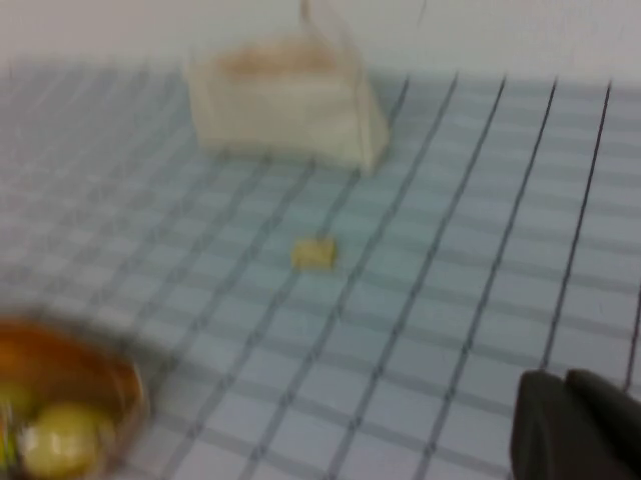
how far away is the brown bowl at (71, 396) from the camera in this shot Approximately 16.9 inches.
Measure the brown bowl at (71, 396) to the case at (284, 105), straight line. Somewhere around 11.6 inches.
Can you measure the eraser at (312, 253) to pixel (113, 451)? roughly 8.3 inches
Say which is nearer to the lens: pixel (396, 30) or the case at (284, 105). Going with the case at (284, 105).
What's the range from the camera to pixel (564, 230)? Maybe 19.2 inches.
